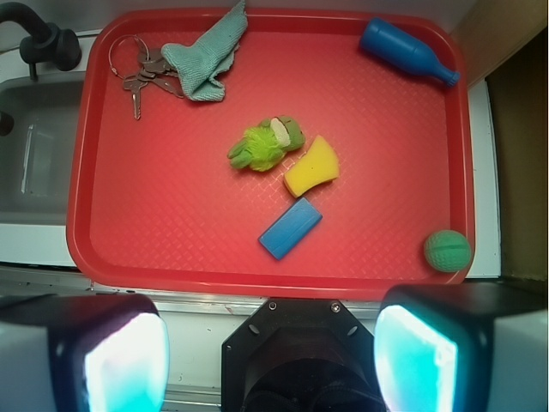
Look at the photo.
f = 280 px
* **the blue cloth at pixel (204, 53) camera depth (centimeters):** 29.6
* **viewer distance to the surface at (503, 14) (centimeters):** 23.0
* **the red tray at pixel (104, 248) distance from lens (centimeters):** 29.7
